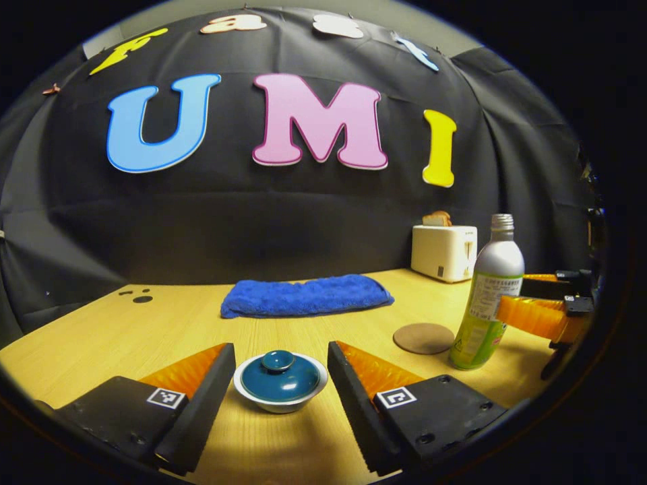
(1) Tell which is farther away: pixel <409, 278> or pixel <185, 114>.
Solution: Pixel <409, 278> is further away.
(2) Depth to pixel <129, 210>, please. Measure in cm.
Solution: Depth: 38.1 cm.
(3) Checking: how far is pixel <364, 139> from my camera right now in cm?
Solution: 51.0 cm or so.
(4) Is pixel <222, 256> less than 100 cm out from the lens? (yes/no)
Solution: yes
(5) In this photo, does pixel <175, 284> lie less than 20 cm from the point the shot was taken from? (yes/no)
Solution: no
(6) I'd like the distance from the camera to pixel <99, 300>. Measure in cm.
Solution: Approximately 30.5 cm.
